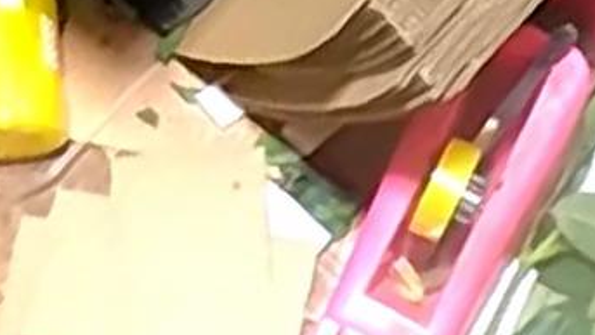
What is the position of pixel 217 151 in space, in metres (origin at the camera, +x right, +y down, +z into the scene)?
(-0.042, -0.008, 0.675)

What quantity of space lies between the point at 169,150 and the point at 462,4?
21.8cm

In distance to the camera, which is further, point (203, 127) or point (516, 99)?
point (203, 127)

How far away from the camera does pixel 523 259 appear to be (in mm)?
646

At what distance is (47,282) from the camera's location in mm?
654

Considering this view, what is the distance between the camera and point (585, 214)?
0.64 meters

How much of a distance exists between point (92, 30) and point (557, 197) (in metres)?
0.27

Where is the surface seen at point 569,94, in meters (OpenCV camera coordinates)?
(0.124, -0.033, 0.594)

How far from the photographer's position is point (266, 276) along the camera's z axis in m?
0.66

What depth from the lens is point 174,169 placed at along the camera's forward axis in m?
0.67

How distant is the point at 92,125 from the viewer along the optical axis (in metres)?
0.69

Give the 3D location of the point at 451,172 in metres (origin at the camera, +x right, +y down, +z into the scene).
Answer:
(0.069, 0.002, 0.585)

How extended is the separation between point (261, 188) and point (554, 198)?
148 mm

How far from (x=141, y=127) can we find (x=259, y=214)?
0.274 ft

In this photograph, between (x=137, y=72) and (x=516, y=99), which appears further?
(x=137, y=72)

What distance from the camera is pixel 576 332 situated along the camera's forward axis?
2.049 ft

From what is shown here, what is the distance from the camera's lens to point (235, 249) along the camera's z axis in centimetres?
65.7

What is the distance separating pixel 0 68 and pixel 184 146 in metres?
0.10

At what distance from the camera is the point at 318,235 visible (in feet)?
2.17

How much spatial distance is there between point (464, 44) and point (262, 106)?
196 mm
